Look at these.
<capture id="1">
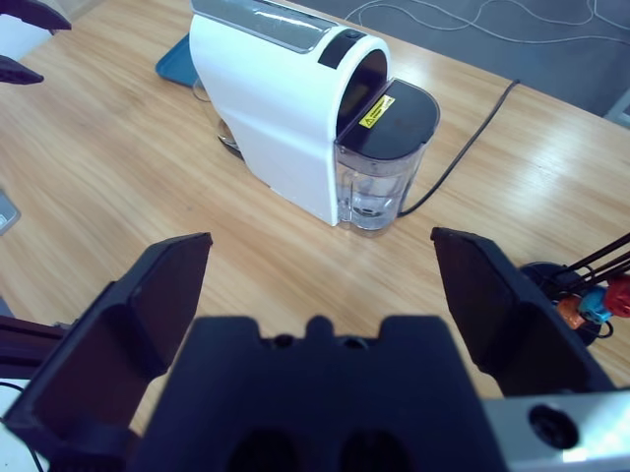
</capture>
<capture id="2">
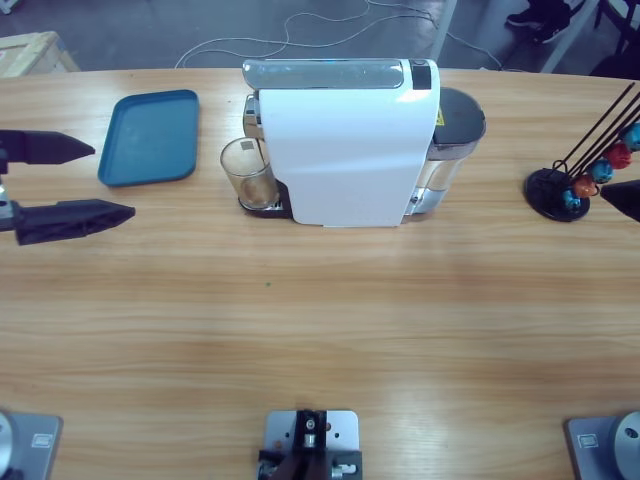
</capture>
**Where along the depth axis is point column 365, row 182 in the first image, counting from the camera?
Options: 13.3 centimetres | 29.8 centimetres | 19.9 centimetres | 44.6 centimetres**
29.8 centimetres

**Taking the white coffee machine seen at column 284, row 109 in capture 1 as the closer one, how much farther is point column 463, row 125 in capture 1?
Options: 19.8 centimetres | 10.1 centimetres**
19.8 centimetres

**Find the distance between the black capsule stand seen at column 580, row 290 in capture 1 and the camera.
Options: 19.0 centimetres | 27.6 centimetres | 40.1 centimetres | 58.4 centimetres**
27.6 centimetres

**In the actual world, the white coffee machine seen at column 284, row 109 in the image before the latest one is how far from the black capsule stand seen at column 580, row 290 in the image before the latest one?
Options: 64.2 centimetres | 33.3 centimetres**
33.3 centimetres

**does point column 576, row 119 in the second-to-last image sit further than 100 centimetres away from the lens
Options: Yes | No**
No

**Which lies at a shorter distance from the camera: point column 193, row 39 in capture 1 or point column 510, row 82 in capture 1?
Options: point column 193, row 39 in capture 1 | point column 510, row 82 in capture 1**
point column 193, row 39 in capture 1

